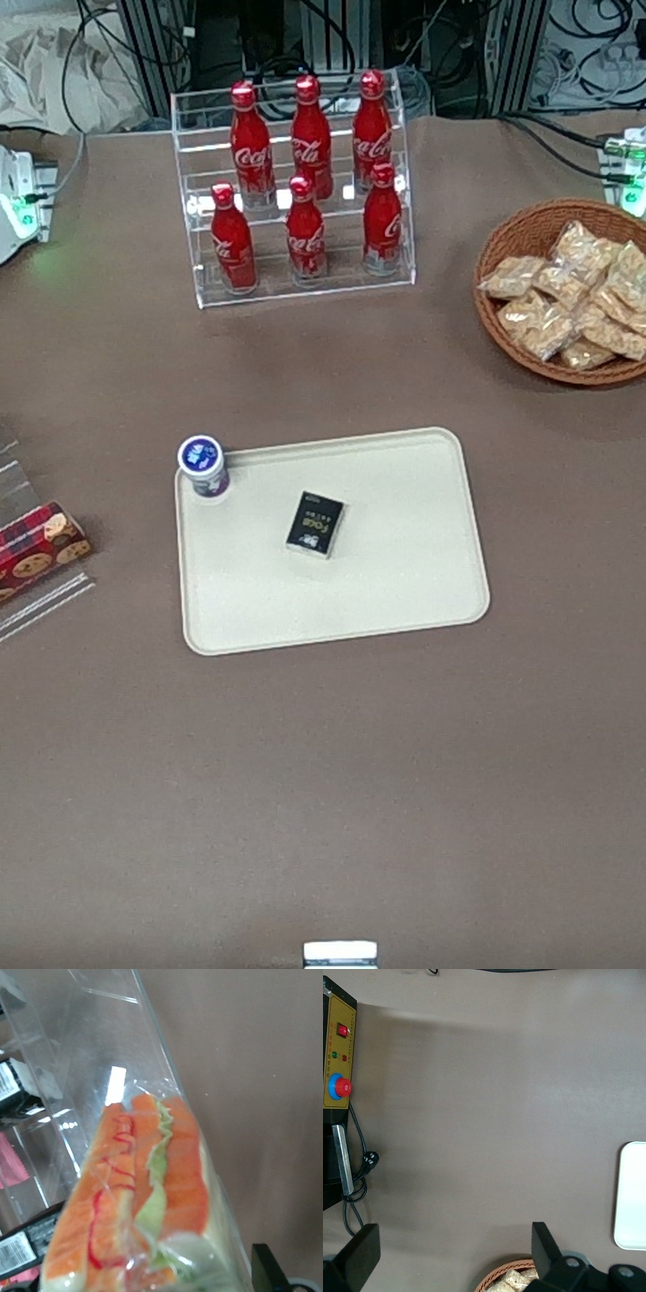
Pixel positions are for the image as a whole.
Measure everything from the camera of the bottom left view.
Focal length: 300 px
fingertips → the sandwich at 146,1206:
7.5 cm
